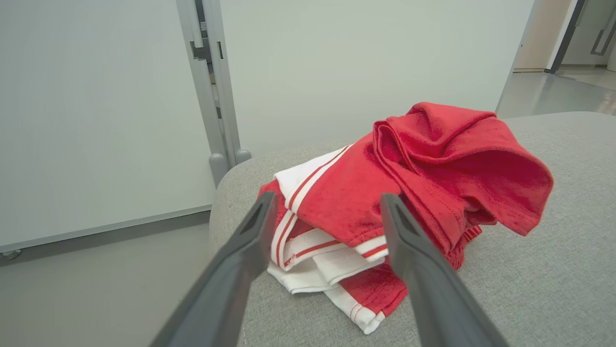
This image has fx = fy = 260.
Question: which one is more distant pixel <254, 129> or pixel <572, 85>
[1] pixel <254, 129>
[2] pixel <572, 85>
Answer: 2

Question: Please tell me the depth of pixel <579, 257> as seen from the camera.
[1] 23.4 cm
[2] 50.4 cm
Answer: 1

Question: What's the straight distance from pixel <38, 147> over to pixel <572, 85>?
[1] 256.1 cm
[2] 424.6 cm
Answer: 2

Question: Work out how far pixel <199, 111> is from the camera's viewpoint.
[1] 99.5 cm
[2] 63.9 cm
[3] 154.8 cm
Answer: 2

